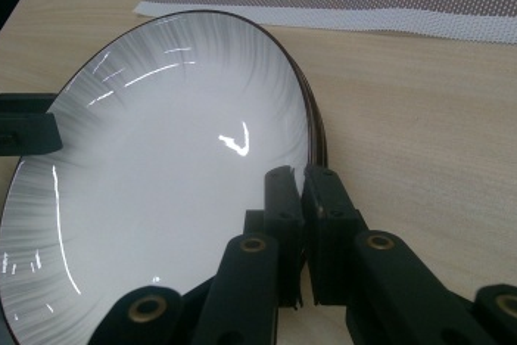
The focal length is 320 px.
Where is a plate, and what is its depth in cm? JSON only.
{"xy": [186, 109], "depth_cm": 19.2}
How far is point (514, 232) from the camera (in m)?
0.12
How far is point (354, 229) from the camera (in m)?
0.07
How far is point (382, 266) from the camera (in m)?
0.06
